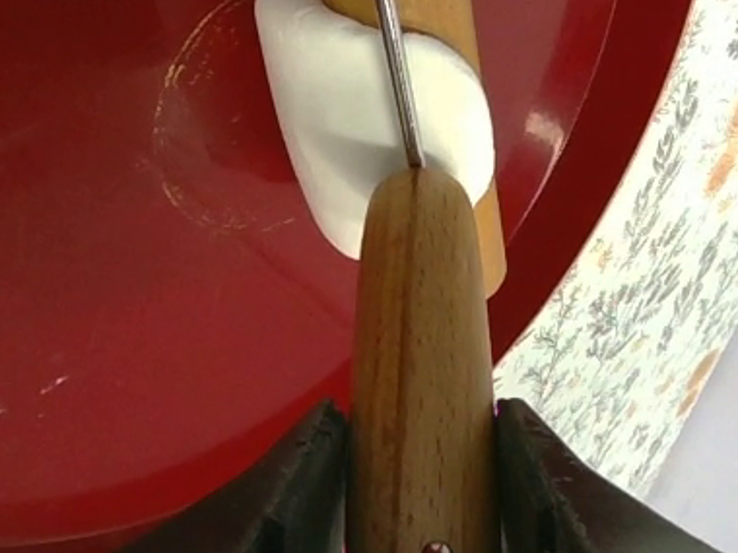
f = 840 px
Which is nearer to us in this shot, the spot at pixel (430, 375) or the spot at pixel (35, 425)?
spot at pixel (430, 375)
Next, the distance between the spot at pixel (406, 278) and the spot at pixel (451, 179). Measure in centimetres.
3.4
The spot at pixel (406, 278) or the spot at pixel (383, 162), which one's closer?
spot at pixel (406, 278)
